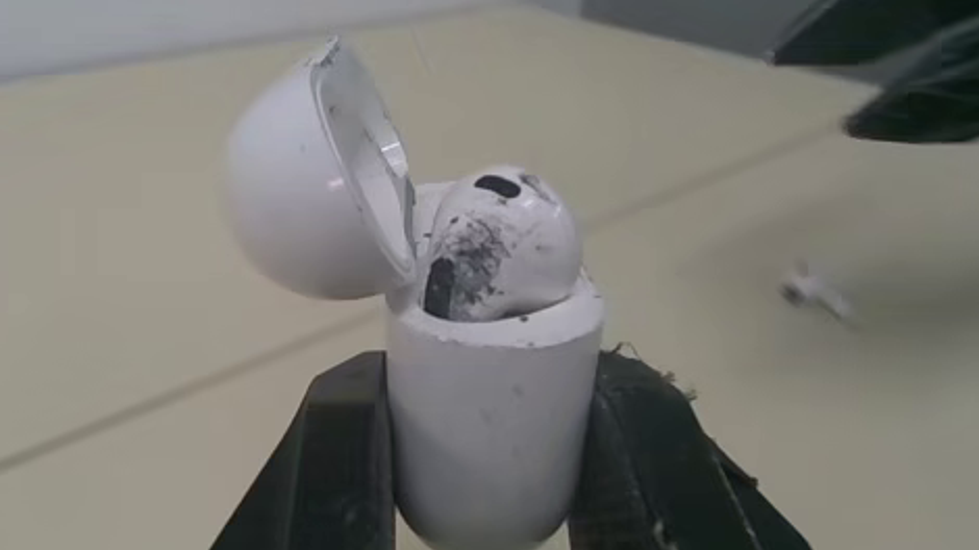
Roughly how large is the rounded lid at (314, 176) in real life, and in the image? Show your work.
Actual span ≈ 2.0 cm
Edge pixels: (291, 72), (343, 299)
Apparent span = √((343 − 291)² + (299 − 72)²) = 233 px
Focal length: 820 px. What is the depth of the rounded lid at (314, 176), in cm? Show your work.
Depth = focal length × actual span / apparent span = 820 × 2.0 / 233 = 7.0 cm
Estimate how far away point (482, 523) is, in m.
0.077
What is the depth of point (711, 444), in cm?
7.0
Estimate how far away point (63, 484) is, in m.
0.226
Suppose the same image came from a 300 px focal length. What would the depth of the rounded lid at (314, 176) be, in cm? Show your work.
Depth = focal length × actual span / apparent span = 300 × 2.0 / 233 = 2.6 cm
